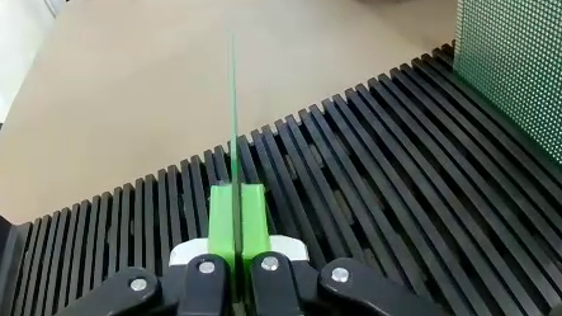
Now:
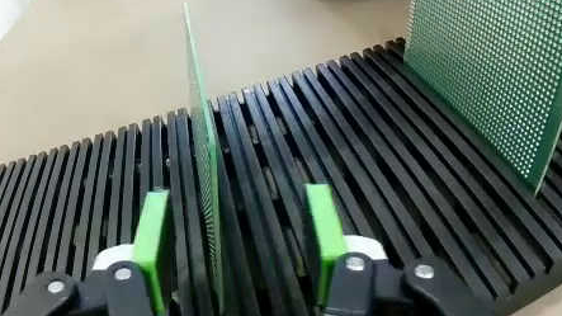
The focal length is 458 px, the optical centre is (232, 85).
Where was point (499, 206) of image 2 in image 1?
[559, 212]
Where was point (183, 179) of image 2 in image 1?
hidden
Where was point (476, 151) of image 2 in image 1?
[533, 159]
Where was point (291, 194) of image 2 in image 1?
[366, 218]
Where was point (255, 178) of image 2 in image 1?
[329, 204]
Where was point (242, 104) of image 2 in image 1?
[301, 126]
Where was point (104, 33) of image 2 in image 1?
[139, 54]
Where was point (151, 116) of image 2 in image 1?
[209, 143]
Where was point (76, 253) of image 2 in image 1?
hidden
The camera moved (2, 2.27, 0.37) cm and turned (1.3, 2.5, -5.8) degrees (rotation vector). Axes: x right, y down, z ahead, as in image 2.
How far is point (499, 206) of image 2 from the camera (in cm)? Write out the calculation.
In image 1: (559, 212)
Lens distortion: too large to triangulate
Depth by eye ≈ 15.2 cm
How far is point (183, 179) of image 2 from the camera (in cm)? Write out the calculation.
In image 1: hidden, so can't triangulate
Depth by eye ≈ 22.0 cm
